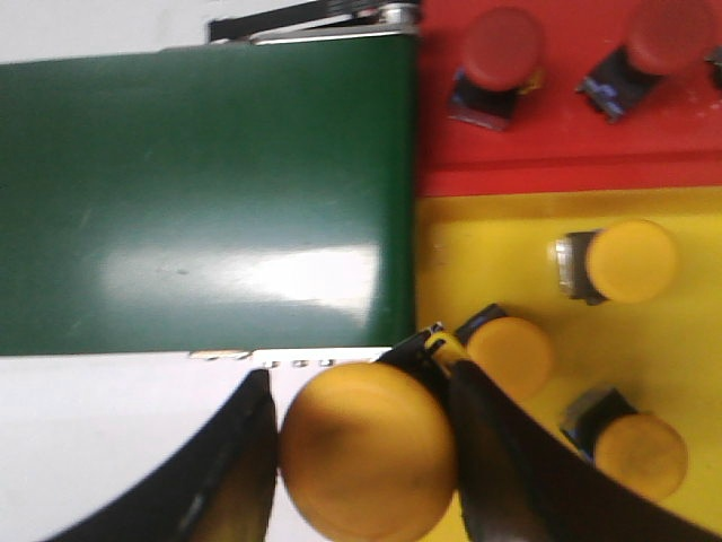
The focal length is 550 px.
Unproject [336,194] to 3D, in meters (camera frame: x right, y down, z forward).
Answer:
(-0.014, -0.031, 0.268)

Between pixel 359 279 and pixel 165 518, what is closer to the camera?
pixel 165 518

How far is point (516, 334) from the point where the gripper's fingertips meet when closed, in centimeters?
14.6

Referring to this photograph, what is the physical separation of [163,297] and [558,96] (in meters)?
0.245

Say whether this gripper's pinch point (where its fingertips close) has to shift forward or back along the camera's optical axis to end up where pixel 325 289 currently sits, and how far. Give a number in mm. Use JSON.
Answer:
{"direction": "forward", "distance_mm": 150}

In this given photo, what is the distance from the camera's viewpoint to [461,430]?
0.338 feet

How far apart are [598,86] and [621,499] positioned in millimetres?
271

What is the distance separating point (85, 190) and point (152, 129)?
0.154 ft

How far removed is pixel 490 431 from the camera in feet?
0.284

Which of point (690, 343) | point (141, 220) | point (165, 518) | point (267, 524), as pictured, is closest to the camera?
point (165, 518)

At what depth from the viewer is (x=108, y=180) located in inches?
11.15

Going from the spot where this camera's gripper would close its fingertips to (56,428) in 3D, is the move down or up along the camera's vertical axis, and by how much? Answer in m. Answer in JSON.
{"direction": "down", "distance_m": 0.076}

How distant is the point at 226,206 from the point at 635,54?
0.663ft

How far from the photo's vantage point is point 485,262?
32.3 centimetres

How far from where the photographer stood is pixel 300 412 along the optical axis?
10.9 cm

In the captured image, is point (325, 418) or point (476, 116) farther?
point (476, 116)

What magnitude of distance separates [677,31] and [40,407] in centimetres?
41.2

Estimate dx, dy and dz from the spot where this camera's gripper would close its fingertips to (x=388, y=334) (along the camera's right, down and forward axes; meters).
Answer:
(0.011, 0.004, 0.144)

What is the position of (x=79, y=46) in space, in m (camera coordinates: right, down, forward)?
(-0.182, -0.135, 0.356)

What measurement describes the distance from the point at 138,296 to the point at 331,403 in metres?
0.203

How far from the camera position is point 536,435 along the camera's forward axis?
3.34 inches

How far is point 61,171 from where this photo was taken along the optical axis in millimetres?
287

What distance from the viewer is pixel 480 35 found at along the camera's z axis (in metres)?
0.255

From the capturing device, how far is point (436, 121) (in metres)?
0.329

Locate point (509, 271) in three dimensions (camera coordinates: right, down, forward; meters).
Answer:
(0.084, 0.007, 0.321)

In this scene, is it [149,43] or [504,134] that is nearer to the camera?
[504,134]

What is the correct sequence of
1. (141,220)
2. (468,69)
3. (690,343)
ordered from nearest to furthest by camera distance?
1. (468,69)
2. (141,220)
3. (690,343)
